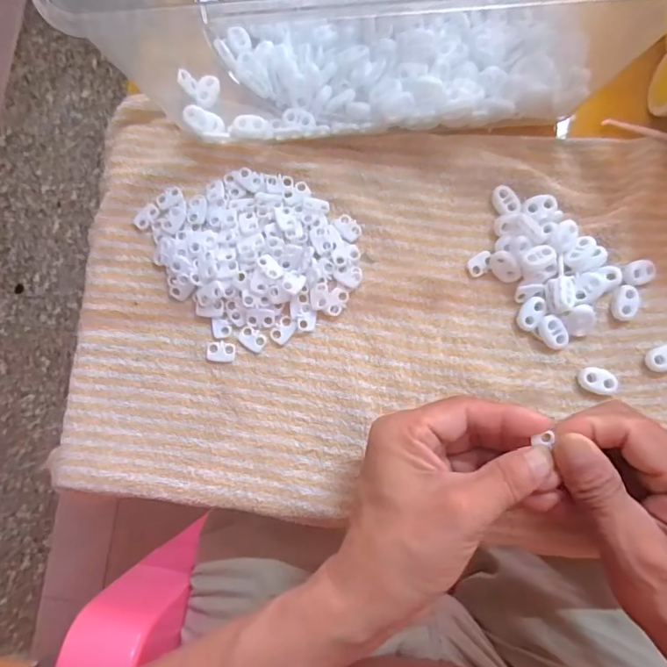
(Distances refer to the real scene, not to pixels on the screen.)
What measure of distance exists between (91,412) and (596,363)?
0.321 meters

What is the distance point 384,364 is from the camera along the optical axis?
312 millimetres

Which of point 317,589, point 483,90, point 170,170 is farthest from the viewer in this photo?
point 170,170

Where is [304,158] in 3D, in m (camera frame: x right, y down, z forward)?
(-0.020, -0.120, 0.338)

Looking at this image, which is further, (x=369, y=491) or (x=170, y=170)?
(x=170, y=170)

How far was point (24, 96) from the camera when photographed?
36.77 inches

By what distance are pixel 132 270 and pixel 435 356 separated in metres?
0.208

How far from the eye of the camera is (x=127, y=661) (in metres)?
0.294

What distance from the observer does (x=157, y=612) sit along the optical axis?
0.328m

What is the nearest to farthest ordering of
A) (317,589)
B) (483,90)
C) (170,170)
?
(317,589) → (483,90) → (170,170)

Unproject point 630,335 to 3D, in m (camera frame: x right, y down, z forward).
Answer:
(0.185, 0.001, 0.307)

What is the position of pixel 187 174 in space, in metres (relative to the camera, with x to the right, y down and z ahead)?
(-0.100, -0.109, 0.337)

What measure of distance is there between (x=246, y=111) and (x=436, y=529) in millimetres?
289

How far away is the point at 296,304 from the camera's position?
0.316m

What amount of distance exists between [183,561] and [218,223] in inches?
10.67

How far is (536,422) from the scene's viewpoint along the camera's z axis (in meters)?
0.251

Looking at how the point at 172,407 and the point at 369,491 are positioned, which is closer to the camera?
the point at 369,491

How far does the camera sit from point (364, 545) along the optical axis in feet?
0.753

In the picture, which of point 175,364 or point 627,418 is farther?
point 175,364

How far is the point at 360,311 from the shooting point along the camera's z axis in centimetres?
31.9

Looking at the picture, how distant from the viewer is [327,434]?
307 millimetres

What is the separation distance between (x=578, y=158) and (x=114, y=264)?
1.036ft

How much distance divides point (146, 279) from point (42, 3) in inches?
6.36
